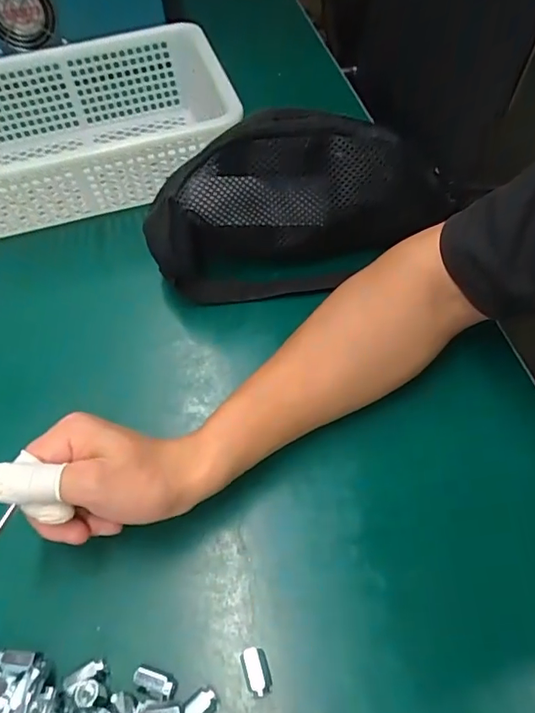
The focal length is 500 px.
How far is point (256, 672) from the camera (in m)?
0.259
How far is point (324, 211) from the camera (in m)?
0.366
